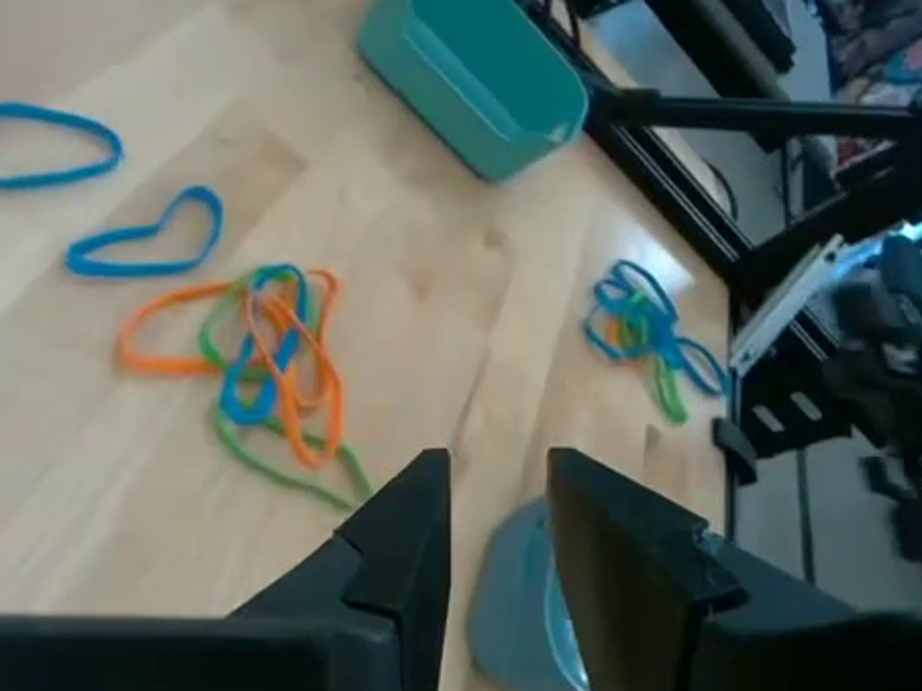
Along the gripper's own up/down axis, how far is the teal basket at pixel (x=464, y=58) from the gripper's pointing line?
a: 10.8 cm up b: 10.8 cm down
a
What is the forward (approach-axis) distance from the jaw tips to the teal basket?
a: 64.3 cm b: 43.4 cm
b
